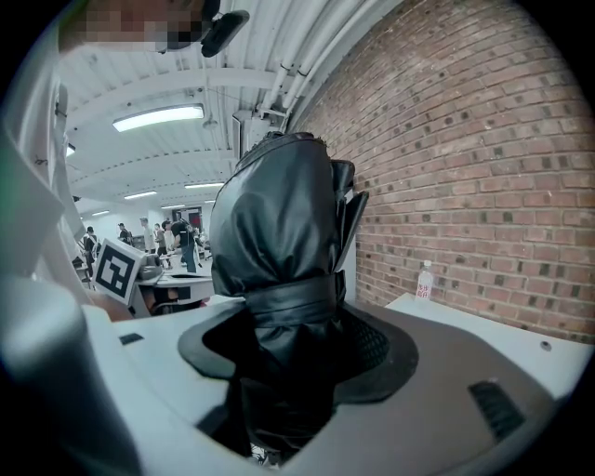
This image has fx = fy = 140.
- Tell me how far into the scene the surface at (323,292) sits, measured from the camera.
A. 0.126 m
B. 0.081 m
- B
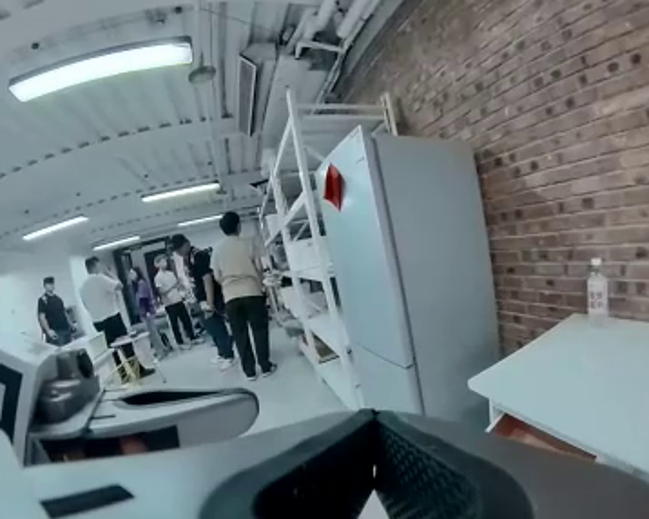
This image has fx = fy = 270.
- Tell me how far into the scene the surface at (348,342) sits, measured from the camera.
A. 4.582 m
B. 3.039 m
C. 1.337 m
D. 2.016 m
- C
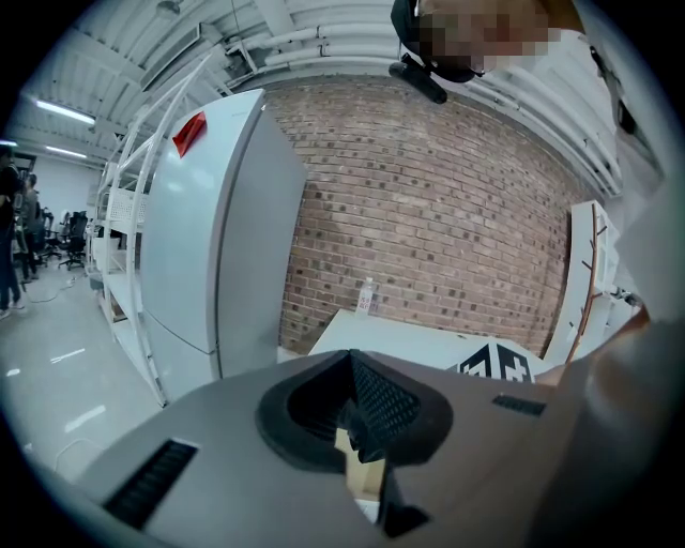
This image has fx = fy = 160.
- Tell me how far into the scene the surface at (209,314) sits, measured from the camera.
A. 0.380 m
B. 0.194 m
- A
